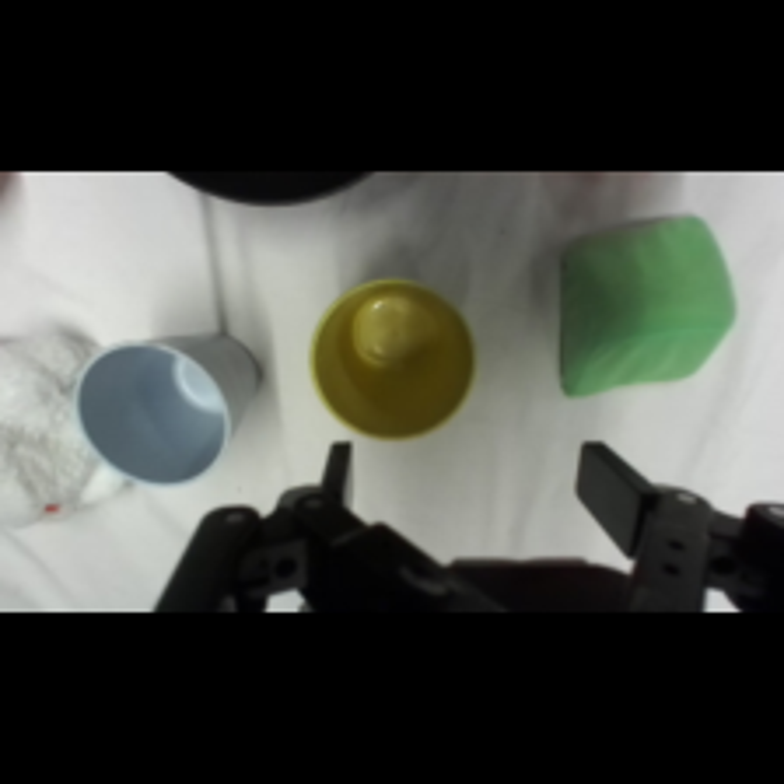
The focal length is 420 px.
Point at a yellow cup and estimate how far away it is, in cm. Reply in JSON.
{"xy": [393, 362], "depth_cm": 27.7}
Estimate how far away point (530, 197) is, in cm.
24.6
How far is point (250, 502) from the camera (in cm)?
32.3
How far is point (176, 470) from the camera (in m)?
0.239
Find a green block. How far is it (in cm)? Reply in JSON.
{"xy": [645, 302], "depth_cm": 22.4}
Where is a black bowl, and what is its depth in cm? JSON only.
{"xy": [271, 190], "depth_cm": 20.4}
